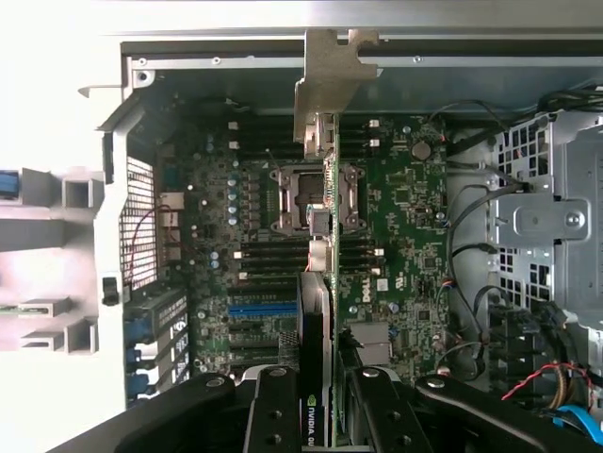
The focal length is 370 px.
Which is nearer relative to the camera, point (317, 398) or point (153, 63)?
point (317, 398)

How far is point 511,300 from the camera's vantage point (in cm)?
40.0

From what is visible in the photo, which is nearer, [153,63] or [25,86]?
[153,63]

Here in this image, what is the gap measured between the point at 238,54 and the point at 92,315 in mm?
329

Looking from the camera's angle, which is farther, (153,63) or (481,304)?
(481,304)

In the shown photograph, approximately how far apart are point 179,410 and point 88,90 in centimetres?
24.8

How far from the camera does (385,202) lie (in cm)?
40.6

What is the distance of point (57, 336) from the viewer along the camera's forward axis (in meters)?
0.393

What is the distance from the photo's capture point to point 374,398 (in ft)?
0.295

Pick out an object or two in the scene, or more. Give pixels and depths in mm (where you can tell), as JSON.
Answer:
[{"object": "CPU socket", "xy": [302, 198]}, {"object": "gpu", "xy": [321, 283], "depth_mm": 147}]

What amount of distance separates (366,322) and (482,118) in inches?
10.19

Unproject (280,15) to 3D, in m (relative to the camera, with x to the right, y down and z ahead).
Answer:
(-0.023, -0.242, 0.415)

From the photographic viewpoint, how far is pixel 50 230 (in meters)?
0.389

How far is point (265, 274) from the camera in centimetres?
39.8

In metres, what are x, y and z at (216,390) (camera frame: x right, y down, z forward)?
(-0.022, 0.041, 0.094)

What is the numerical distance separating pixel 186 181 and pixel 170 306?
136mm

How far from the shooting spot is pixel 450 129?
42.0cm

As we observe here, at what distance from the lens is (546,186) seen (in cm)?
33.7
